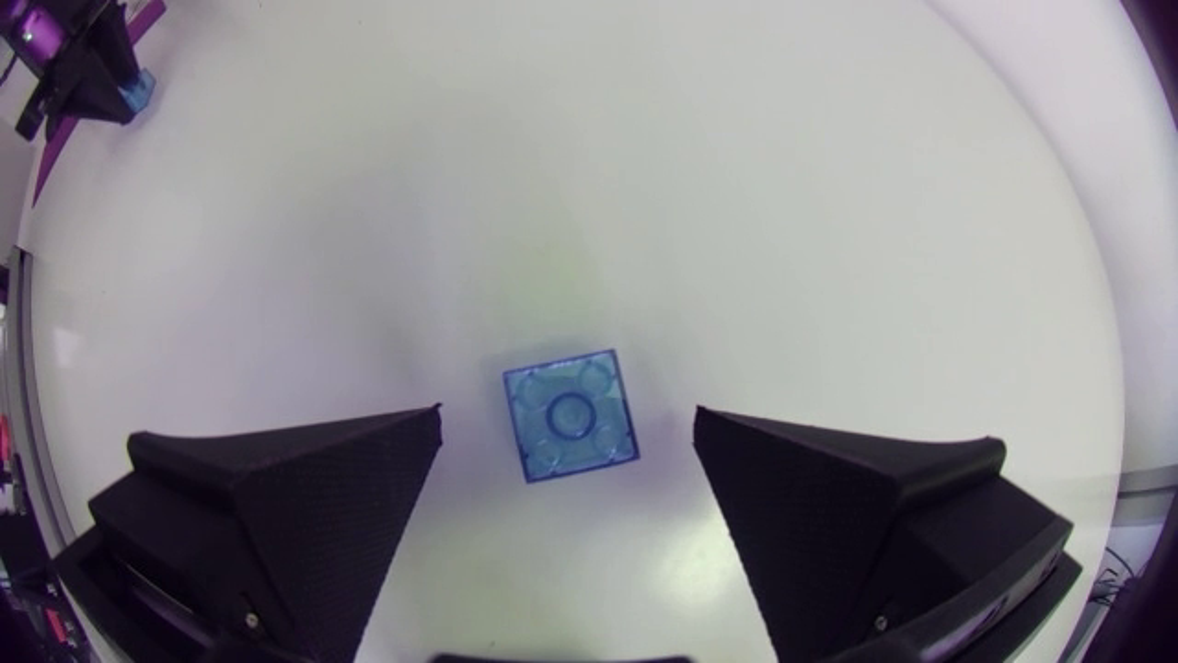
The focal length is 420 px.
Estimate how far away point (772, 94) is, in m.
0.16
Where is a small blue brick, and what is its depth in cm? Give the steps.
Location: (565, 395)
Endpoints: (513, 428), (626, 403)
Size in pixels = √((626 − 513)² + (428 − 403)²) = 116 px
True size ≈ 3.0 cm
Depth = focal length × true size ÷ size in pixels = 420 × 3.0 ÷ 116 = 10.9 cm
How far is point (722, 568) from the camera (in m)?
0.11
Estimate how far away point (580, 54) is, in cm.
16.1
